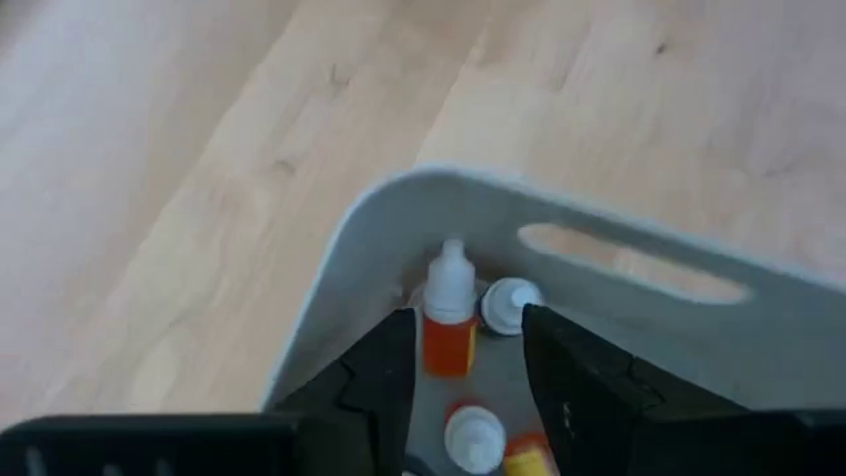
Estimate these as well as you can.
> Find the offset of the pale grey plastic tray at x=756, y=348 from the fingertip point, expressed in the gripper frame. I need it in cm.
right: 9.5 centimetres, down: 2.2 centimetres, forward: 1.9 centimetres
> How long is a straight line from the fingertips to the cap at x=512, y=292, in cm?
4.2 centimetres
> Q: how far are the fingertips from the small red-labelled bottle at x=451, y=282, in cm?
2.5 centimetres
